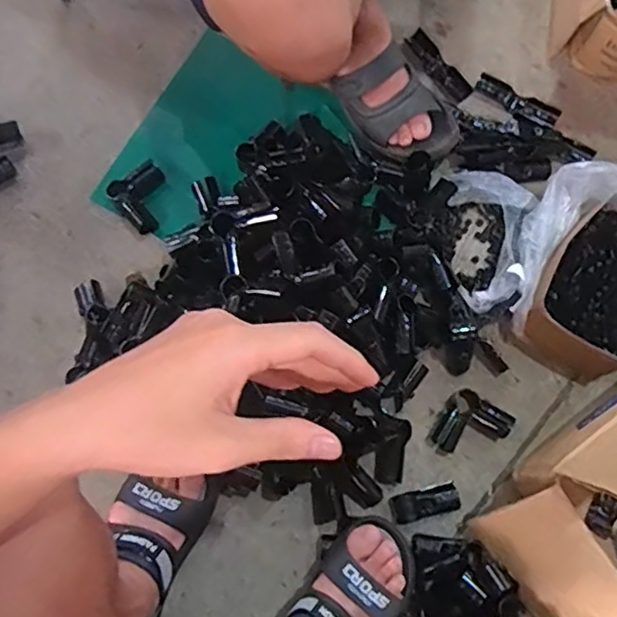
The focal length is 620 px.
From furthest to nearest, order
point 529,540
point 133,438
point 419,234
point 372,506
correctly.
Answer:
point 419,234, point 372,506, point 529,540, point 133,438

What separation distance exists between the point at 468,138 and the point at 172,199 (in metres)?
0.425

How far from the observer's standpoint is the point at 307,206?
2.438 ft

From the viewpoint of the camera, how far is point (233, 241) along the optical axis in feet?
2.449

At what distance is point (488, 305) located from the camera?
806 mm

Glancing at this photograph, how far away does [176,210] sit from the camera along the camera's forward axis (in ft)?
2.826

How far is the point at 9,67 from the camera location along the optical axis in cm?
93.0

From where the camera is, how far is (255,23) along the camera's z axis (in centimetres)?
49.2

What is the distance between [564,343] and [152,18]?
736 mm

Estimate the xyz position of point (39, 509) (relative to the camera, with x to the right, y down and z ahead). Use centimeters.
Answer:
(-16.0, 12.0, 37.0)

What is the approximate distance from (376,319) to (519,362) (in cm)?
23.0

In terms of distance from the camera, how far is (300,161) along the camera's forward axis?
813mm

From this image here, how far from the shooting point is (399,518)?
30.68 inches

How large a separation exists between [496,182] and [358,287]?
0.901 feet

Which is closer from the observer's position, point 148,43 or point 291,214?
point 291,214

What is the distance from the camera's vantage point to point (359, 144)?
0.835 metres

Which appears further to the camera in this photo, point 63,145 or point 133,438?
point 63,145

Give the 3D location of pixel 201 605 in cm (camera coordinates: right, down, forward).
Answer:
(-13.2, 36.5, 76.4)

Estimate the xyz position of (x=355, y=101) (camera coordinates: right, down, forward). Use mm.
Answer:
(65, -287, 864)

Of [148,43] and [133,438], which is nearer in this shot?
[133,438]

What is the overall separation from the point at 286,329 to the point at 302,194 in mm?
458

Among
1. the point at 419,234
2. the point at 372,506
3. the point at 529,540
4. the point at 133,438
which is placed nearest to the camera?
the point at 133,438

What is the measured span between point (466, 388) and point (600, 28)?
1.715ft
